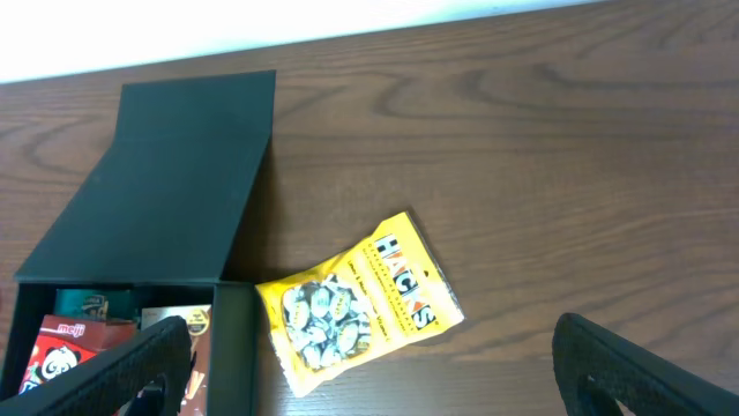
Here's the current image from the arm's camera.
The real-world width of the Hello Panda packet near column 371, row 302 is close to 100 millimeters.
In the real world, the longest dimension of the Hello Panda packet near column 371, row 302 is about 170 millimeters.
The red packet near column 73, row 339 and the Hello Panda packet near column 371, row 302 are 250 millimeters apart.
